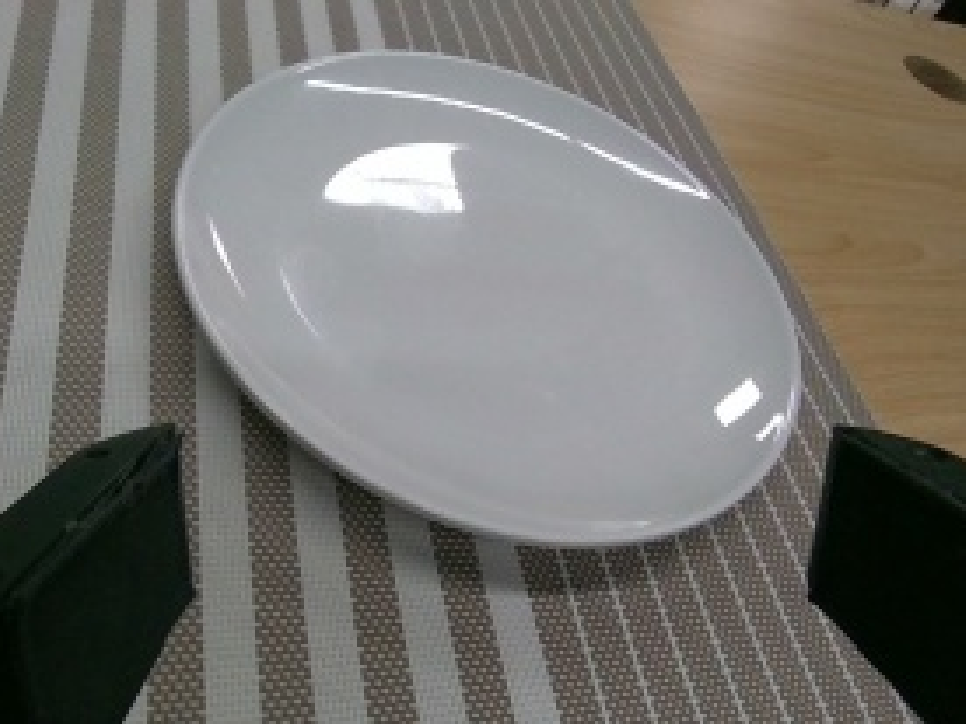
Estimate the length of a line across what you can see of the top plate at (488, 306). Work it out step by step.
True size ~ 19.3 cm
Opposite edges: (191, 151), (782, 447)
Size in the image = sqrt((782 - 191)**2 + (447 - 151)**2) = 661 px
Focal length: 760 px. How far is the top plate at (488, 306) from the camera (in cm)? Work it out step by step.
Depth = focal length * true size / size in the image = 760 * 19.3 / 661 = 22.2 cm
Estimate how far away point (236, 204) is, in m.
0.230
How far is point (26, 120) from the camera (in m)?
0.235
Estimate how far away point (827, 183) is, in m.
0.357
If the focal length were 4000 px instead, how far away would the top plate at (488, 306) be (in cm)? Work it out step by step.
Depth = focal length * true size / size in the image = 4000 * 19.3 / 661 = 116.8 cm
